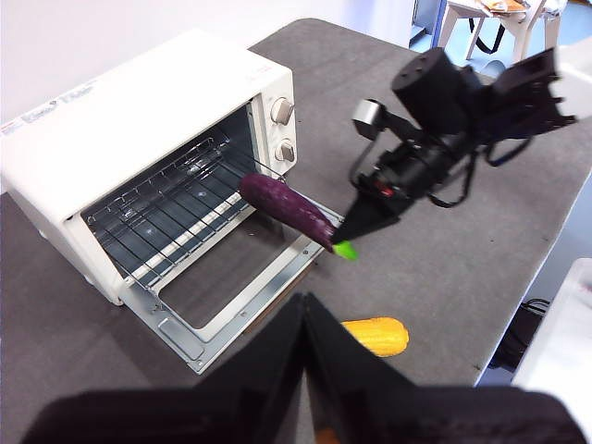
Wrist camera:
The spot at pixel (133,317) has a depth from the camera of 0.573 m.
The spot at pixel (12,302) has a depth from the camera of 0.599 m.
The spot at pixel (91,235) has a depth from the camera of 0.464 m.
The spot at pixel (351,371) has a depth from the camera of 0.083 m.
